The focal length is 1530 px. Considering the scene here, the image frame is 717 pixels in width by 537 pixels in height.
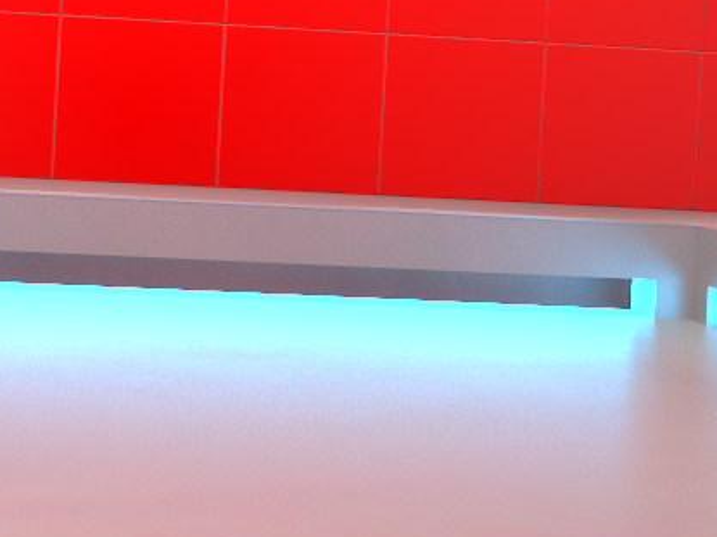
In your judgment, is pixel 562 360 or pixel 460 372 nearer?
pixel 460 372

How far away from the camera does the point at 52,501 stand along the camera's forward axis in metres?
1.79

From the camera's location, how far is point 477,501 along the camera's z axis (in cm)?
193

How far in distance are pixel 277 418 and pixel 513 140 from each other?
255cm

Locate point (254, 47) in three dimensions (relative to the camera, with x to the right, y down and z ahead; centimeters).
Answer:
(-32, -67, 463)

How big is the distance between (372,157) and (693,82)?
1043mm

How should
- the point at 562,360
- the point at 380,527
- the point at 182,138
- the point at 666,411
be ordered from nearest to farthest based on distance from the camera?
the point at 380,527, the point at 666,411, the point at 562,360, the point at 182,138

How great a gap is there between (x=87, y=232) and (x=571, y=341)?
1.22 metres

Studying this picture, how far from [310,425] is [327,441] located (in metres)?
0.11

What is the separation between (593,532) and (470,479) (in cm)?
26

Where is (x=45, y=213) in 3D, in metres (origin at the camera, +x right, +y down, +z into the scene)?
(-0.78, -0.14, 3.80)

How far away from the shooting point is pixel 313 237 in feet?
12.8

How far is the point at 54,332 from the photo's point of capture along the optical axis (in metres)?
3.14

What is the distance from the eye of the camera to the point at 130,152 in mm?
4611

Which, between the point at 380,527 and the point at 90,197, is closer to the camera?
the point at 380,527

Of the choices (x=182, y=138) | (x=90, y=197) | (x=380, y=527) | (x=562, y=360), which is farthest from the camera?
(x=182, y=138)

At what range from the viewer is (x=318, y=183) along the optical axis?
470cm

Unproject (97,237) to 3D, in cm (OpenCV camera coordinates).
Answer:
(-66, -8, 383)

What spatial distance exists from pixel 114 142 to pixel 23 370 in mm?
2023

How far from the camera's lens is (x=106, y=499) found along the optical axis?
5.96 feet

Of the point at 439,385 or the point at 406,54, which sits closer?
the point at 439,385

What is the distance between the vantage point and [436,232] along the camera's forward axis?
3.95 m

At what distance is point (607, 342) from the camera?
3517 millimetres
